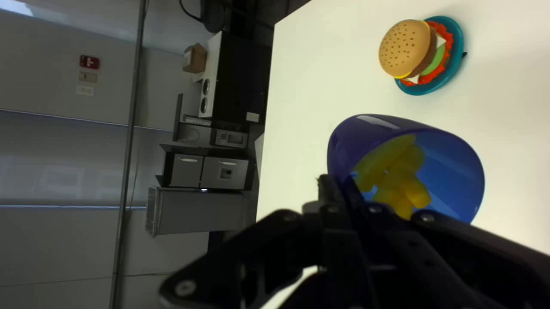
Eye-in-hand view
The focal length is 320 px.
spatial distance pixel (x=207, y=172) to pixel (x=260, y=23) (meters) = 1.19
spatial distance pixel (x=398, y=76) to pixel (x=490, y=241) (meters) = 0.32
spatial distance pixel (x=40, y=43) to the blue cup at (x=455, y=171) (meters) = 2.73
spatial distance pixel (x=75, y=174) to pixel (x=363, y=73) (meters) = 2.45
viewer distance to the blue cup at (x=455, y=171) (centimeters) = 17
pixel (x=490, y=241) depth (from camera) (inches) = 4
